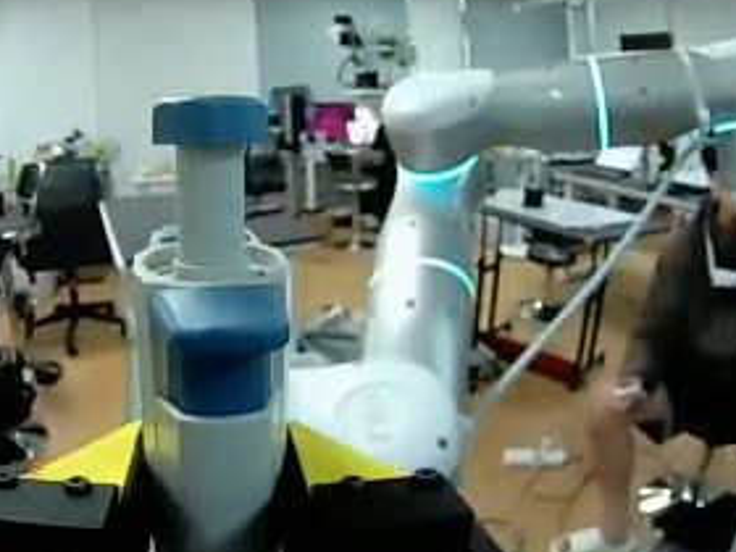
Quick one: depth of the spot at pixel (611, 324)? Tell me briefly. About 3.08 metres.
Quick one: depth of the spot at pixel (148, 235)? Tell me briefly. About 2.00 metres.
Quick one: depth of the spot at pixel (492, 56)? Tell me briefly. About 6.09 metres.
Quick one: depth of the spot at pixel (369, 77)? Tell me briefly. About 2.32 metres.
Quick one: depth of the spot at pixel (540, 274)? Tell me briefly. About 4.05 metres.
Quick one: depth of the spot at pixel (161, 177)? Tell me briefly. About 3.46 metres.
